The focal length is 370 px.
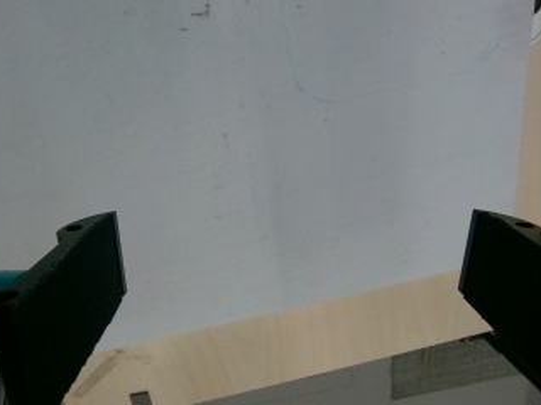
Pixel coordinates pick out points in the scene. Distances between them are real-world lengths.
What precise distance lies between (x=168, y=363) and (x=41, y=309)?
387 millimetres

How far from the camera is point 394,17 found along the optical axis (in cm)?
29.7

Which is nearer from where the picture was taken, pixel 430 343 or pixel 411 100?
pixel 411 100

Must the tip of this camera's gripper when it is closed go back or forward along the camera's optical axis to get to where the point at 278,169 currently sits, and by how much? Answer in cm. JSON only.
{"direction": "forward", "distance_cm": 21.1}

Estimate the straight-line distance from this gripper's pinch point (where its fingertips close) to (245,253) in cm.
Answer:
24.0

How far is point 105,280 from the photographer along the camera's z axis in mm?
89

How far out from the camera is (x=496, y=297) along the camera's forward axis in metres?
0.09

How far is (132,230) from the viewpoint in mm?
320

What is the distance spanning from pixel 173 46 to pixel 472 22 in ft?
0.80

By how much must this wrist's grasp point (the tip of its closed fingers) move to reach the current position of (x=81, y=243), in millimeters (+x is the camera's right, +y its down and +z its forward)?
(-45, 3, -33)

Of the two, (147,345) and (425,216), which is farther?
(147,345)

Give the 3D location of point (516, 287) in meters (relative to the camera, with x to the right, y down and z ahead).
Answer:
(0.056, 0.019, 0.086)

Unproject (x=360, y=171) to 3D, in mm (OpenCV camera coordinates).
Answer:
(82, -28, 338)

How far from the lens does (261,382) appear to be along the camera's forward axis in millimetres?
440

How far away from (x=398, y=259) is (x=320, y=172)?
0.427 ft

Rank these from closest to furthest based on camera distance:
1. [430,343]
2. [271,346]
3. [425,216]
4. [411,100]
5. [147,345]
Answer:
[411,100] < [425,216] < [147,345] < [271,346] < [430,343]

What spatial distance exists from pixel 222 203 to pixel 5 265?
0.20 meters

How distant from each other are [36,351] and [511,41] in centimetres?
39.4

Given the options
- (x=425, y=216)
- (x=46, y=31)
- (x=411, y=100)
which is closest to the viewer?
(x=46, y=31)

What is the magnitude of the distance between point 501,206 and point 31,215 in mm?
444

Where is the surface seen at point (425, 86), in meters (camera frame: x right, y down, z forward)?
(0.132, -0.100, 0.322)

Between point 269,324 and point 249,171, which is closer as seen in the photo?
point 249,171

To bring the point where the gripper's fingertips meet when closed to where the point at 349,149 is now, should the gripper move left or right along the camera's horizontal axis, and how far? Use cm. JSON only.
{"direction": "right", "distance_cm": 6.6}

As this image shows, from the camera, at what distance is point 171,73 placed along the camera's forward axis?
0.921 feet

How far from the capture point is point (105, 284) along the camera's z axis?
0.09 meters

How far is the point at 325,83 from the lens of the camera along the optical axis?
12.01 inches

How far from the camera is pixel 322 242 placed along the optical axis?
358 mm
